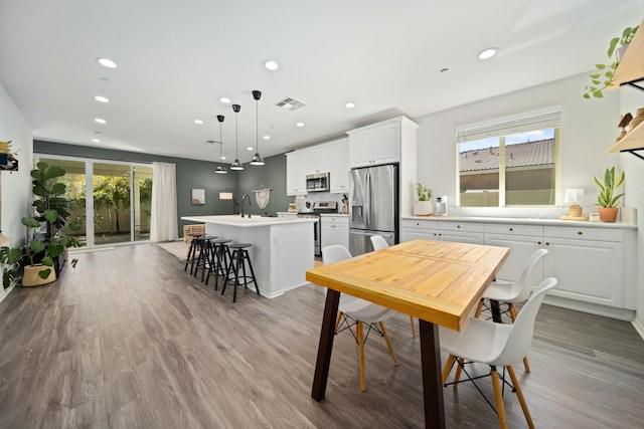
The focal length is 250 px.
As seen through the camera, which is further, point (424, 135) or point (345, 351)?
point (424, 135)

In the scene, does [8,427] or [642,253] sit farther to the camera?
[642,253]

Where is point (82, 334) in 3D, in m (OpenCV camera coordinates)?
(-2.19, 1.10, 2.25)

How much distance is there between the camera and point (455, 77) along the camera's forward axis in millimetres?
3000

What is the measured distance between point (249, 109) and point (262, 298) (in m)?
2.90

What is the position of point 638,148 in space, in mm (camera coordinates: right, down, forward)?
(2015, -423, 1563)

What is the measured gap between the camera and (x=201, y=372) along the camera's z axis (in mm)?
1747

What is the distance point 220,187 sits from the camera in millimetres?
8766

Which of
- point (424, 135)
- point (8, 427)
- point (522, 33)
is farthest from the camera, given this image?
point (424, 135)

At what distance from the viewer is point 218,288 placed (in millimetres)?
3445

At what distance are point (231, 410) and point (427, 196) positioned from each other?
12.8 ft

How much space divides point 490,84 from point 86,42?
4480mm

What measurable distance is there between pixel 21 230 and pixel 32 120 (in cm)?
199

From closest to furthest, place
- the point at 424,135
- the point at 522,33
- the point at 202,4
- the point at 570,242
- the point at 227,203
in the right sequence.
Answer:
the point at 202,4
the point at 522,33
the point at 570,242
the point at 424,135
the point at 227,203

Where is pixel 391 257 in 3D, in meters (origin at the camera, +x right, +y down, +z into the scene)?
(0.53, 0.33, 1.87)

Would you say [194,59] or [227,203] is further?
[227,203]

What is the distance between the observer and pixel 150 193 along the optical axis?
7.32m

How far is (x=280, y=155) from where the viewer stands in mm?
7465

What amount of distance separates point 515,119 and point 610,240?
1.86 meters

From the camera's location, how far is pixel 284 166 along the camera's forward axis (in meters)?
7.30

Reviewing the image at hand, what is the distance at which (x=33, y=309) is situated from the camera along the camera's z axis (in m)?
2.74

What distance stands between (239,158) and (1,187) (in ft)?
17.6

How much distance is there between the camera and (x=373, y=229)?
4.29 metres
